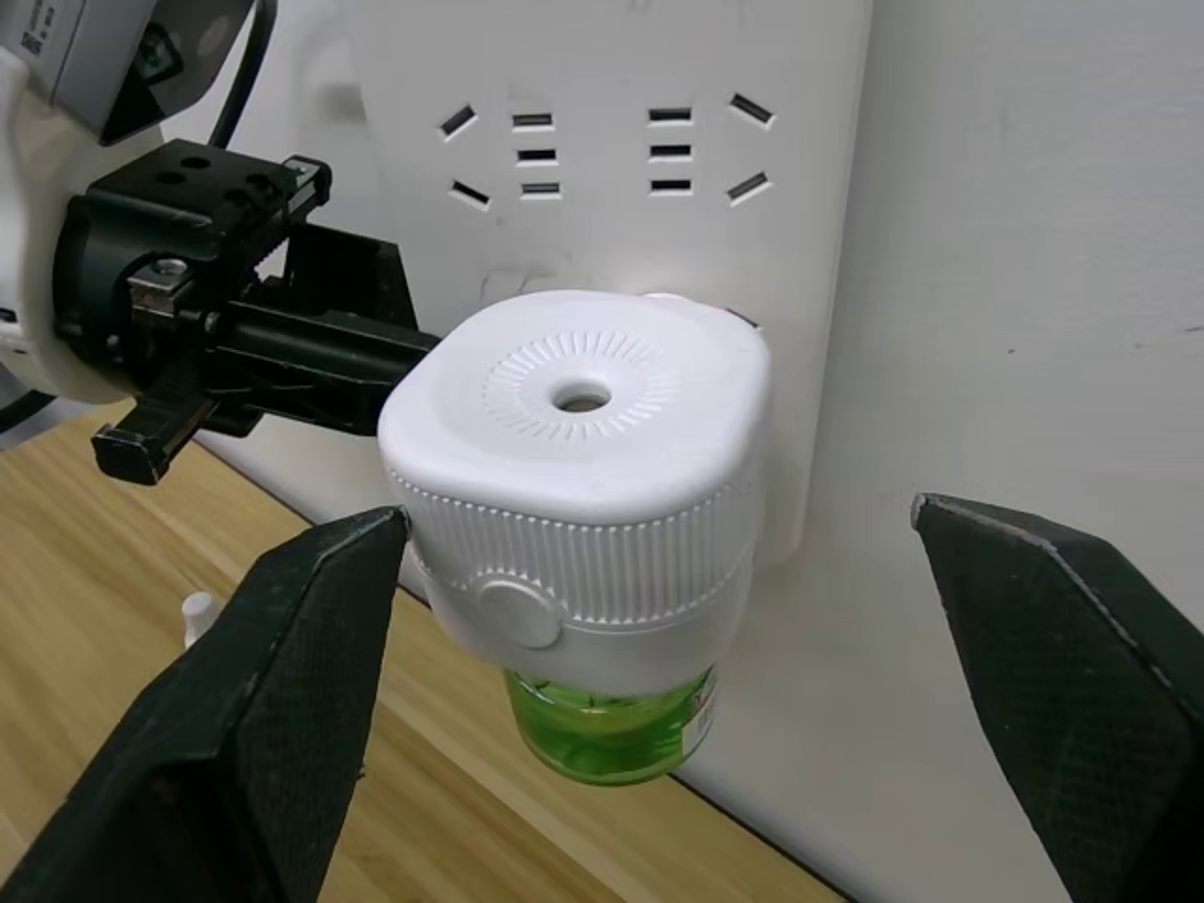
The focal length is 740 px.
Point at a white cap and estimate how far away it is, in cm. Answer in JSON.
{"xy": [574, 443], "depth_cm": 10.0}
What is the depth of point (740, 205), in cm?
13.5
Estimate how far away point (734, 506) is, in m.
0.10
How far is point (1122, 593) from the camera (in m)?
0.07
